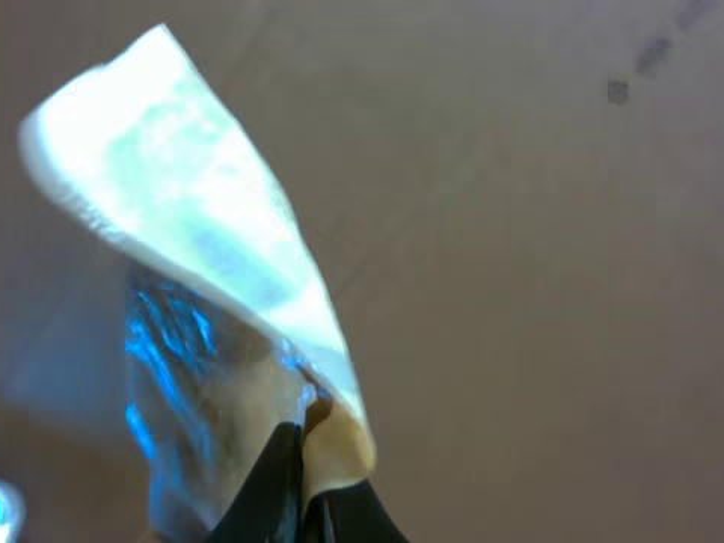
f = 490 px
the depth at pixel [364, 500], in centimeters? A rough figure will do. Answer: The depth of pixel [364, 500] is 6 centimeters.
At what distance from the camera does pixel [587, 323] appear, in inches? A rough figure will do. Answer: From the lens, pixel [587, 323] is about 14 inches away.
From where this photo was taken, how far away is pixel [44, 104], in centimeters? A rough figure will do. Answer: The estimated depth of pixel [44, 104] from the camera is 26 centimeters.
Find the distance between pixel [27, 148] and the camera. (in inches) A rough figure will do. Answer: Pixel [27, 148] has a depth from the camera of 10 inches.
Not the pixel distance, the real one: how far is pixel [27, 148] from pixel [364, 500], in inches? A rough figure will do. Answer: Going straight from pixel [27, 148] to pixel [364, 500] covers 12 inches.
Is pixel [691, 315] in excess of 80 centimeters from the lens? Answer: No
